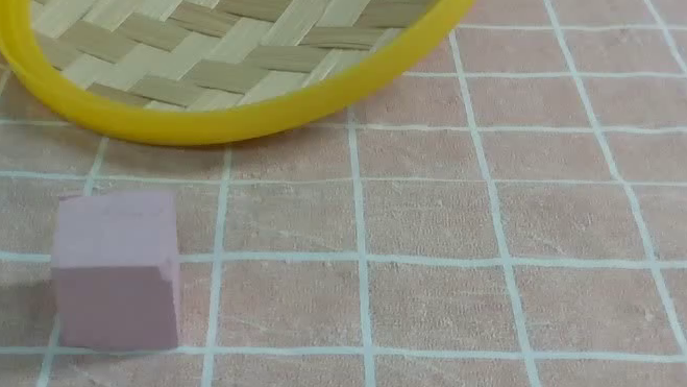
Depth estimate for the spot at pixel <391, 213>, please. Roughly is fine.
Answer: Approximately 13 in.
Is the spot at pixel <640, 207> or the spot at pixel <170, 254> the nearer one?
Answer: That's the spot at pixel <170, 254>.
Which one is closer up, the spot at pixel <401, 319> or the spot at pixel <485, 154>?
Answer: The nearer one is the spot at pixel <401, 319>.
